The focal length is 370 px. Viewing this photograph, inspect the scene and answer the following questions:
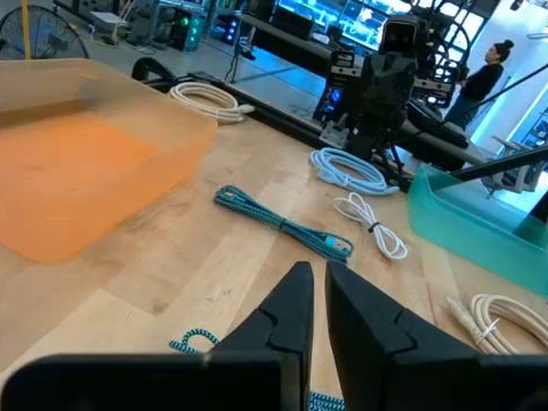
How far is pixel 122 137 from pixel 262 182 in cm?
18.6

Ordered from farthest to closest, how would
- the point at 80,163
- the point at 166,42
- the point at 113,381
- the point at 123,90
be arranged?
the point at 166,42, the point at 123,90, the point at 80,163, the point at 113,381

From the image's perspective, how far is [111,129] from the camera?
471mm

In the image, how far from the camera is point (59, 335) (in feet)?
0.74

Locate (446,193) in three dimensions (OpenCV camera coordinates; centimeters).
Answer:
(33.5, -2.3, 70.5)

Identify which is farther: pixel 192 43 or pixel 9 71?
pixel 192 43

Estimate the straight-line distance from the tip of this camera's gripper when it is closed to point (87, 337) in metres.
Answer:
0.19

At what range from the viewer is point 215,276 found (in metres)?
0.32

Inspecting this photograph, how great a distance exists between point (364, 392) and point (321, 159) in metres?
0.59

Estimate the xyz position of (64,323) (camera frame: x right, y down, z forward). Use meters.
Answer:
(-0.133, 0.075, 0.235)

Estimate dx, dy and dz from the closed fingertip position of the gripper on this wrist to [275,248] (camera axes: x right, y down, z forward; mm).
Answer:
(-11, 25, 280)

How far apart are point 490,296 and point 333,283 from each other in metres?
0.43

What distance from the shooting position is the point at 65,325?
23.4 cm

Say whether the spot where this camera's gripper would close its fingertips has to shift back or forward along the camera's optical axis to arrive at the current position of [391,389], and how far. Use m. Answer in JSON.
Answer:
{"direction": "back", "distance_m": 0.052}

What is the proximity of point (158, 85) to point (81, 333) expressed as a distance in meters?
0.53

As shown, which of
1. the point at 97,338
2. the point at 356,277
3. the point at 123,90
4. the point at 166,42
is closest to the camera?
the point at 356,277

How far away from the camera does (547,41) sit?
4.06m

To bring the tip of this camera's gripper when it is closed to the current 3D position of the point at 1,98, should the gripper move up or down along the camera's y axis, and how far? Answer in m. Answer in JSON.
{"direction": "up", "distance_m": 0.126}

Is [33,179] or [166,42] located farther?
[166,42]

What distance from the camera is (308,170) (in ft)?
2.02

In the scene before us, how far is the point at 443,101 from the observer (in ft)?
1.80

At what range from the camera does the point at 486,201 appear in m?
0.70

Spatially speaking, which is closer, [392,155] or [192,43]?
[392,155]

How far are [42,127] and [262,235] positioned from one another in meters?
0.27

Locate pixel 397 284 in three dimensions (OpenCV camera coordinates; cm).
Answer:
(14.2, 9.1, 41.9)

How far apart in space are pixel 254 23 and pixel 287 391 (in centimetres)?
115.4

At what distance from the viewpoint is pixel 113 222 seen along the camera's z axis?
1.055 ft
